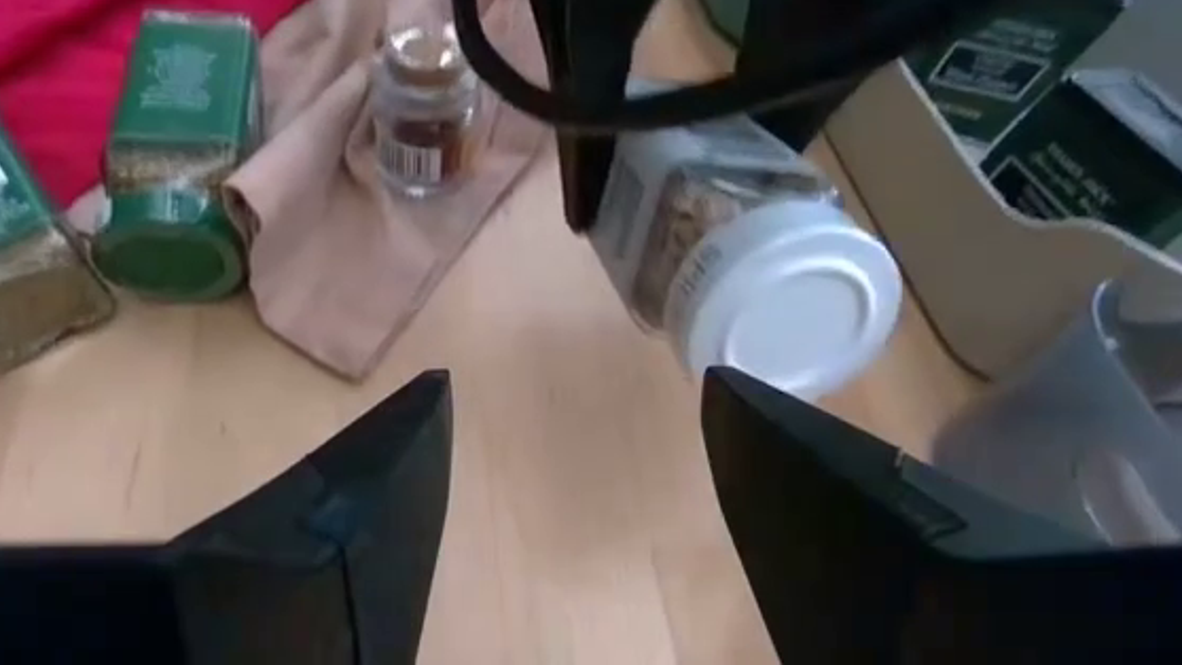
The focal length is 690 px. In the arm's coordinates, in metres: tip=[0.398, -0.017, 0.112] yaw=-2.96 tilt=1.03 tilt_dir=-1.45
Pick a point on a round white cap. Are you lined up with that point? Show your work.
Round white cap: pixel (799, 299)
Going straight down, the gripper lands at: (506, 590)
Error right in the image ≈ 0.044 m
Error up in the image ≈ 0.026 m
Image right, in the arm's axes = (cos(yaw), sin(yaw)) = (cos(-2.96), sin(-2.96)) = (-0.984, -0.181)
Image up, in the arm's axes = (-sin(yaw), cos(yaw)) = (0.181, -0.984)
Move = error right * image right + error up * image up = 0.044 * (-0.984, -0.181) + 0.026 * (0.181, -0.984) = (-0.039, -0.034) m
Target = tip + move = (0.398, -0.017) + (-0.039, -0.034) = (0.359, -0.051) m
Distance to move = sqrt((-0.039)^2 + (-0.034)^2) = 0.052 m
Lined up (within 0.02 m)? 0.052 >= 0.02, so no
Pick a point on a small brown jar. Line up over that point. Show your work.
Small brown jar: pixel (418, 111)
Going straight down, the gripper lands at: (506, 590)
Error right in the image ≈ -0.038 m
Error up in the image ≈ 0.147 m
Image right, in the arm's axes = (cos(yaw), sin(yaw)) = (cos(-2.96), sin(-2.96)) = (-0.984, -0.181)
Image up, in the arm's axes = (-sin(yaw), cos(yaw)) = (0.181, -0.984)
Move = error right * image right + error up * image up = -0.038 * (-0.984, -0.181) + 0.147 * (0.181, -0.984) = (0.064, -0.138) m
Target = tip + move = (0.398, -0.017) + (0.064, -0.138) = (0.462, -0.155) m
Distance to move = sqrt(0.064^2 + (-0.138)^2) = 0.152 m
Lined up before moving (within 0.02 m)? 0.152 >= 0.02, so no
